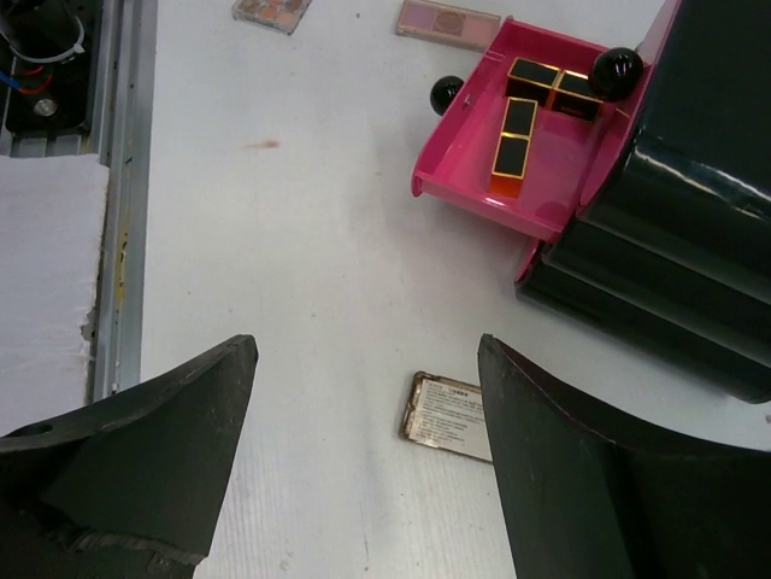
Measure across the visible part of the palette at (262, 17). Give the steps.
Actual span ≈ 7.0 cm
Endpoints: (234, 17), (301, 17)
Span in pixels = 301 − 234 = 67 px
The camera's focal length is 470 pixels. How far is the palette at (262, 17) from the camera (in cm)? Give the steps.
Distance = focal length × actual span / span in pixels = 470 × 7.0 / 67 = 49.1 cm
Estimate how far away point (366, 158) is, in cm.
43.3
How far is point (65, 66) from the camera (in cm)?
44.5
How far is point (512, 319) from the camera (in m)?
0.39
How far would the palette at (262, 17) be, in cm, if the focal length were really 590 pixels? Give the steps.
Distance = focal length × actual span / span in pixels = 590 × 7.0 / 67 = 61.6 cm
